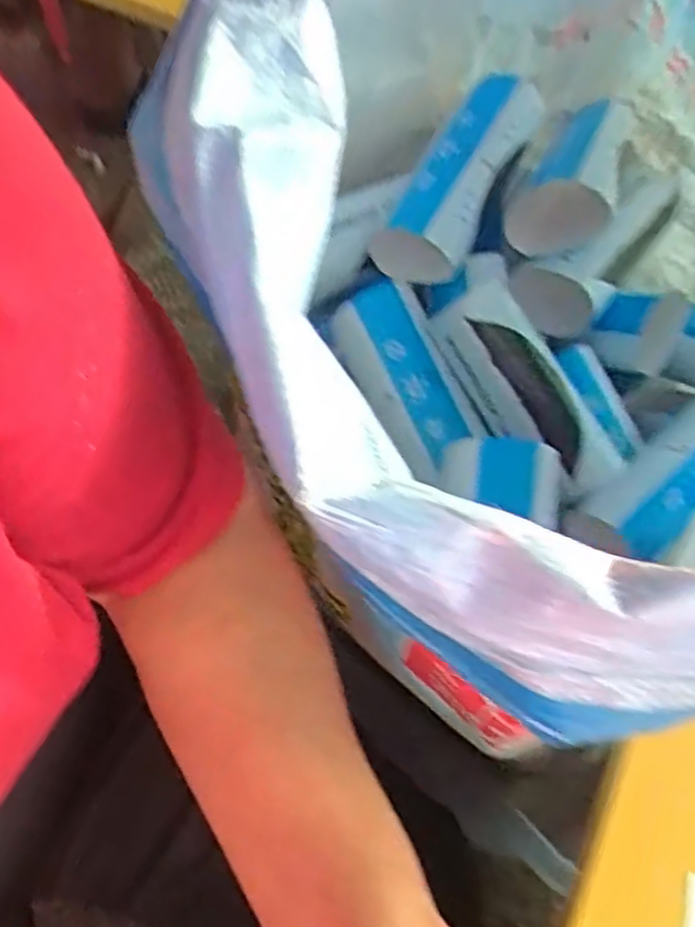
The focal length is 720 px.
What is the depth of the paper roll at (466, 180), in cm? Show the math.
Edges: (522, 80), (397, 282)
True span ≈ 12.9 cm
Apparent span = √((522 − 397)² + (282 − 80)²) = 238 px
Distance from the camera = focal length × true span ÷ apparent span = 720 × 12.9 ÷ 238 = 39.0 cm
